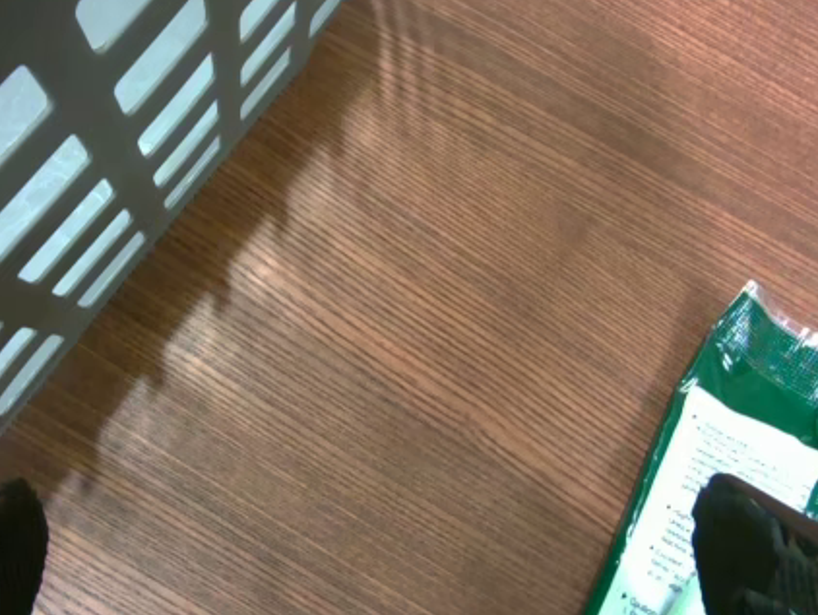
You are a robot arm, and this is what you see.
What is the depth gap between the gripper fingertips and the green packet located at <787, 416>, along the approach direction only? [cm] ~11.6 cm.
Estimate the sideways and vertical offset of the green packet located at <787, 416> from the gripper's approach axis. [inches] 6.0 in to the right and 2.8 in down.
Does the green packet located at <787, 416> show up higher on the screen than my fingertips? Yes.
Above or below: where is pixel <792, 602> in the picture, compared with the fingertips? Below.
